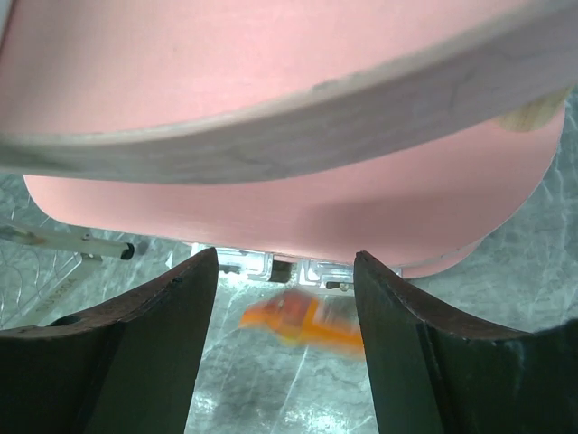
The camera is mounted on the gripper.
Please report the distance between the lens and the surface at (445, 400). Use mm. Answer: 61 mm.
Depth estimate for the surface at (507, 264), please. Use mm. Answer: 333 mm.
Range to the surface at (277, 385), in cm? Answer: 38.3 cm.
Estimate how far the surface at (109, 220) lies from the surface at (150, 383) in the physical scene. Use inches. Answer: 7.8 in.
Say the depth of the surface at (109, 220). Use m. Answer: 0.252 m.
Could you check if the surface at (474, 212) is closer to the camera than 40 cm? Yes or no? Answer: Yes.
